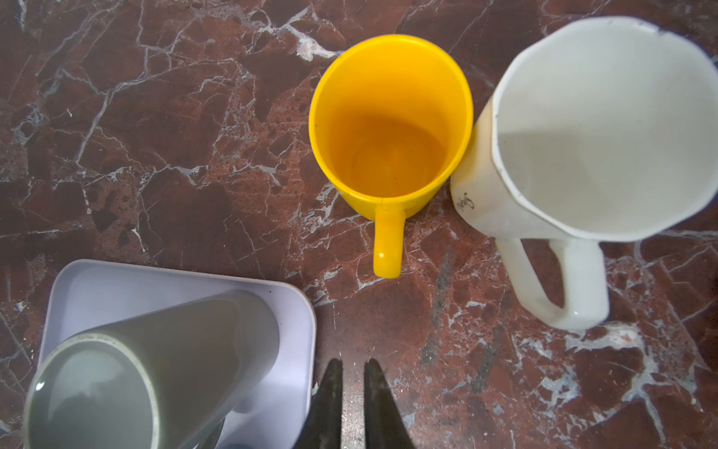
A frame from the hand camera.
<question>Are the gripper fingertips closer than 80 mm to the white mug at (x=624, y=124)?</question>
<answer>Nope</answer>
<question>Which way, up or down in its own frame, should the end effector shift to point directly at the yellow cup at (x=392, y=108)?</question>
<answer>Up</answer>
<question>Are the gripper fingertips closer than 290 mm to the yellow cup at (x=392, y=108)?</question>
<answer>Yep</answer>
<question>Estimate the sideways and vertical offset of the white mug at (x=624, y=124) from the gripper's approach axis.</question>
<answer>132 mm right, 74 mm up</answer>
